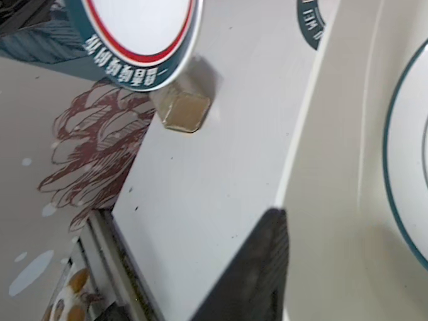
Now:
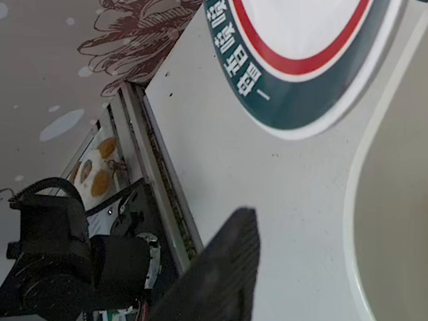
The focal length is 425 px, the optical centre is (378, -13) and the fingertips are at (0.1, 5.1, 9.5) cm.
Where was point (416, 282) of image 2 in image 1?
[348, 307]
